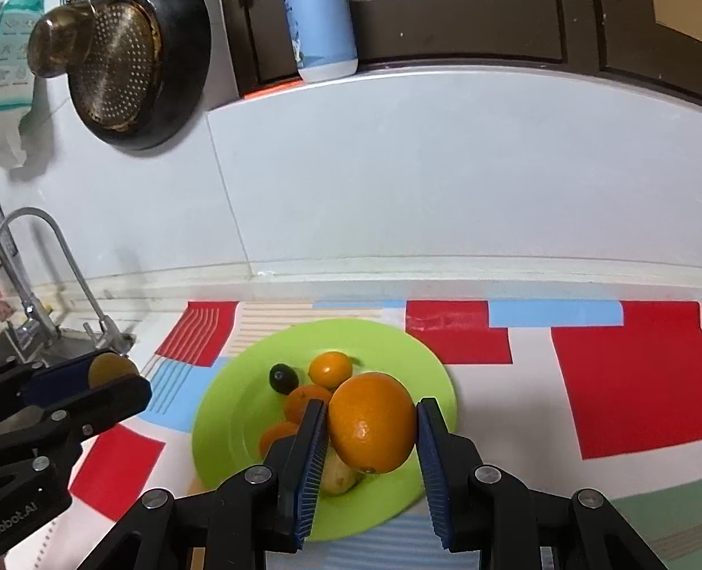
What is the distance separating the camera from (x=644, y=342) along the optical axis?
263 mm

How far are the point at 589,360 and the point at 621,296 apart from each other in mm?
97

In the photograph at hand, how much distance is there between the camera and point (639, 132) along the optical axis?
0.729 ft

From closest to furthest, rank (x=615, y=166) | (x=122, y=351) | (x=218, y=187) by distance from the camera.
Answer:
(x=615, y=166)
(x=218, y=187)
(x=122, y=351)

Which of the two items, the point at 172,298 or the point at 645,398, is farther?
the point at 172,298

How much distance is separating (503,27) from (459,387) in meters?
0.359

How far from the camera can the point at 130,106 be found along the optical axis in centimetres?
27.6

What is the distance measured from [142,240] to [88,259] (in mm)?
172

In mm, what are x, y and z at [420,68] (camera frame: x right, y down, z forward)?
(60, -203, 278)

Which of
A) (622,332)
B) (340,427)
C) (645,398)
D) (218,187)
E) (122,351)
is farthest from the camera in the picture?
(122,351)

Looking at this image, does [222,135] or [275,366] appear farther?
[222,135]

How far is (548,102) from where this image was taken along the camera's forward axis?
24.0cm

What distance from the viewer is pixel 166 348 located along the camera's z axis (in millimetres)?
377

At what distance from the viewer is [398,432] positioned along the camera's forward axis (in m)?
0.100

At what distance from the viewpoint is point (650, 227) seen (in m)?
0.266

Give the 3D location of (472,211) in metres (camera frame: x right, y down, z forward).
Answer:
(0.115, -0.072, 0.318)

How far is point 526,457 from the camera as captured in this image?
0.694 feet

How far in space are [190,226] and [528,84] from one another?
1.301 feet

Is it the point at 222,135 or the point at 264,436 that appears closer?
the point at 264,436

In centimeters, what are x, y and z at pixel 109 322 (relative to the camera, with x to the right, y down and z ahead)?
(-34.4, 4.6, 41.2)

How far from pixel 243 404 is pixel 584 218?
372 millimetres

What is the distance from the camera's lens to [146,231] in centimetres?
42.0
